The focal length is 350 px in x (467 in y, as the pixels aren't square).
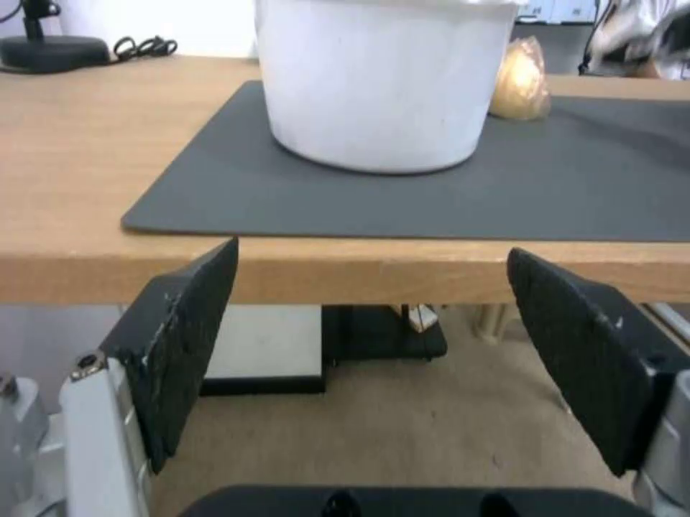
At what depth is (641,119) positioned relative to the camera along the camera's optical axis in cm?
48.0

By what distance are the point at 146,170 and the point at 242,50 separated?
573mm

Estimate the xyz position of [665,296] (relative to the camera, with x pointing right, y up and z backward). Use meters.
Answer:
(0.213, -0.018, -0.228)

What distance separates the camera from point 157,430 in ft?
0.265

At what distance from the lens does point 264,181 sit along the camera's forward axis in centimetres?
25.8

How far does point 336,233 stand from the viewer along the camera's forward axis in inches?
8.43

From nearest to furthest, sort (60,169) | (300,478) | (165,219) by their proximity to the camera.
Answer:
(165,219) < (60,169) < (300,478)

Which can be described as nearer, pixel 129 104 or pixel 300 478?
pixel 129 104

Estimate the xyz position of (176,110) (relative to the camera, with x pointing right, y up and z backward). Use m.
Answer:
(-0.193, 0.130, -0.401)

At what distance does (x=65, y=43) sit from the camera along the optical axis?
0.577m

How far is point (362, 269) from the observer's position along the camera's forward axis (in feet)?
0.687

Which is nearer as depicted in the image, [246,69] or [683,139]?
[683,139]

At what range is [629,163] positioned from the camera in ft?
1.102

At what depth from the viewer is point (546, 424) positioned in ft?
3.620

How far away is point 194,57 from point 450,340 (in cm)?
110.5

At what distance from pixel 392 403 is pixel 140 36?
0.995 metres

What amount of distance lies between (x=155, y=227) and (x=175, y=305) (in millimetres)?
135

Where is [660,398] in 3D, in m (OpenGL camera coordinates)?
(0.065, -0.021, -0.071)

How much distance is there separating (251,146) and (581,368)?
0.918ft

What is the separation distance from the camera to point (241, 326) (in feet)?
3.436

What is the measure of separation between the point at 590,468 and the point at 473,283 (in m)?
1.109

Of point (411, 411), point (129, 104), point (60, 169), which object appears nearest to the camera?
point (60, 169)

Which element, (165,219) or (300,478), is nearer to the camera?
(165,219)
